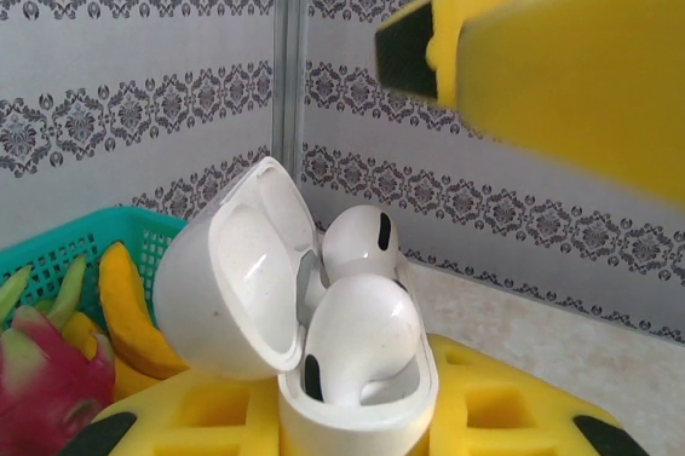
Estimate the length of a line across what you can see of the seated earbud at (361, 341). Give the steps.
Physical span: about 1.4 cm
Edge pixels: (310, 325), (411, 358)
Span in pixels = sqrt((411 - 310)^2 + (358 - 325)^2) = 106 px
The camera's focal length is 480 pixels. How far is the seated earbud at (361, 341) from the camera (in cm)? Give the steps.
Depth = focal length * physical span / span in pixels = 480 * 1.4 / 106 = 6.3 cm
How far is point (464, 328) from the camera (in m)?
0.54
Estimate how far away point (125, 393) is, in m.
0.37
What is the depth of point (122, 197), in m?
0.53
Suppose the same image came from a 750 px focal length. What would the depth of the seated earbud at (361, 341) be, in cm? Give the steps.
Depth = focal length * physical span / span in pixels = 750 * 1.4 / 106 = 9.9 cm
